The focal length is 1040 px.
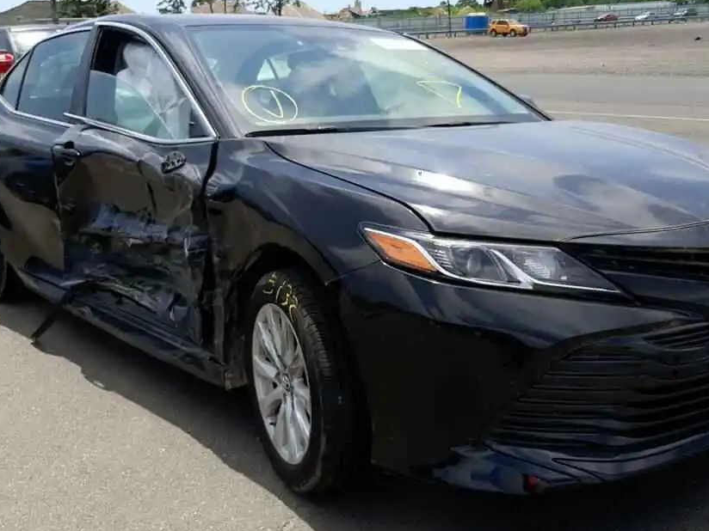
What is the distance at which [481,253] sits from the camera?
300 cm

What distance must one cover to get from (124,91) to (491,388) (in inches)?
100

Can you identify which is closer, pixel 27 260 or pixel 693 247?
pixel 693 247

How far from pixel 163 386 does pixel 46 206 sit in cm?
113

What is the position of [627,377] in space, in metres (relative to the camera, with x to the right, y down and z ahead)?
(0.77, 0.32, 2.91)

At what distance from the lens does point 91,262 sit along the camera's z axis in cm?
489

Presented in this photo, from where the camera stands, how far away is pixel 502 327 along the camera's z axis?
2893 millimetres

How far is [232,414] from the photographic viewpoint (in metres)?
4.48

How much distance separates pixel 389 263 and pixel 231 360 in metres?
1.05

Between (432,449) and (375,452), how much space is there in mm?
241

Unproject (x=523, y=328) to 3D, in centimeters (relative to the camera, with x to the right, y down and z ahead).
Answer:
(47, 18, 288)

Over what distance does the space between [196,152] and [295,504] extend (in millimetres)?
1395

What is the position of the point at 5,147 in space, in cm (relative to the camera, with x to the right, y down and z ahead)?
(-188, -64, 569)

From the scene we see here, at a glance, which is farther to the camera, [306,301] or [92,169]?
[92,169]

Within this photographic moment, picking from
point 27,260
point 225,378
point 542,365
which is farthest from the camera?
point 27,260

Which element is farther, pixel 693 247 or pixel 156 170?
pixel 156 170

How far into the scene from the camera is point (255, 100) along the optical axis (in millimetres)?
4174

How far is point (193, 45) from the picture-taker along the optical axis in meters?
4.43

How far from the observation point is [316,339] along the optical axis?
332cm

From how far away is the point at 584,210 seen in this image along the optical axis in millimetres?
3103

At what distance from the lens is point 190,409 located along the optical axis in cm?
455

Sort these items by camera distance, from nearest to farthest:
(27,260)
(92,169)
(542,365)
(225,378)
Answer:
(542,365) → (225,378) → (92,169) → (27,260)

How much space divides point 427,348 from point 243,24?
2.36 meters
